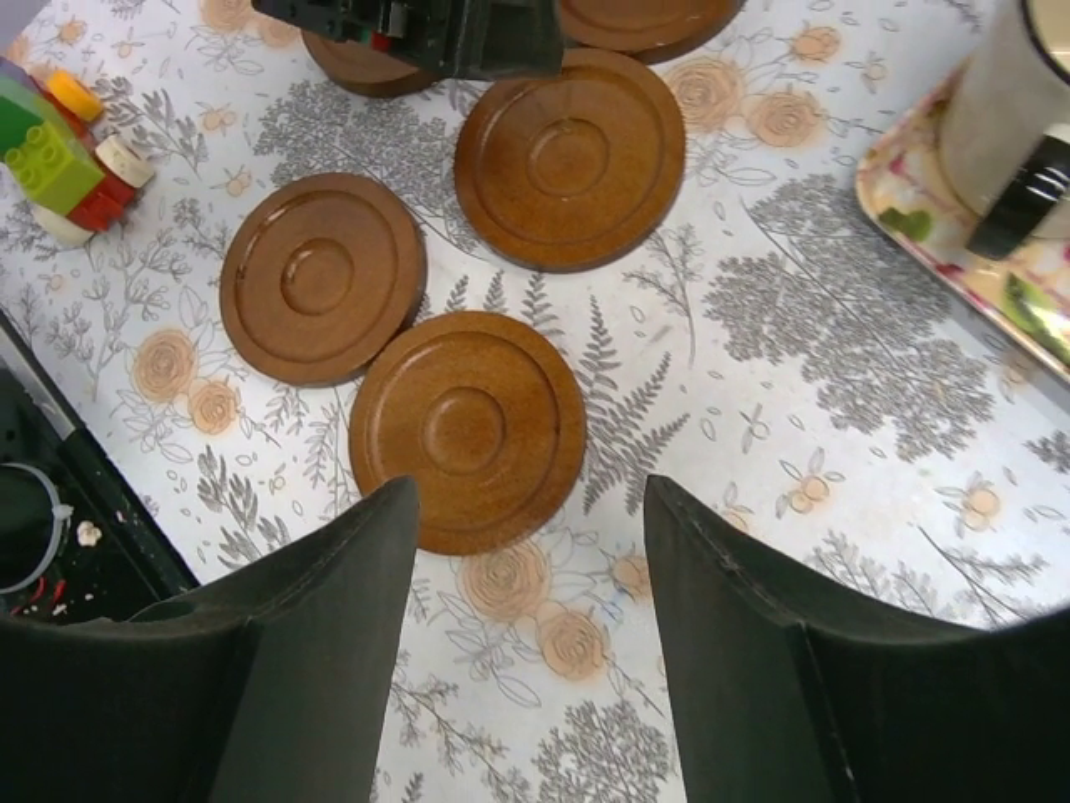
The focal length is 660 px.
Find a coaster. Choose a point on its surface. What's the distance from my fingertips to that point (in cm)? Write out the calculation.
Where the fingertips would meet: pixel (529, 493), depth ≈ 14.9 cm
Coaster: pixel (470, 402), depth ≈ 29.7 cm
Ahead = object depth − fingertip depth = 29.7 − 14.9 = 14.8 cm
Right of the fingertips ≈ -2.8 cm
Down from the fingertips ≈ -2.2 cm
Distance = √(ahead² + right² + down²) = √(14.8² + (-2.8)² + (-2.2)²) = 15.2 cm
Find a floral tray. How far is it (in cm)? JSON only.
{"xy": [1020, 291], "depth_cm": 25.6}
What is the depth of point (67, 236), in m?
0.36
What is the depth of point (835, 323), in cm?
27.3
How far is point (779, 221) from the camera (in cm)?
28.6
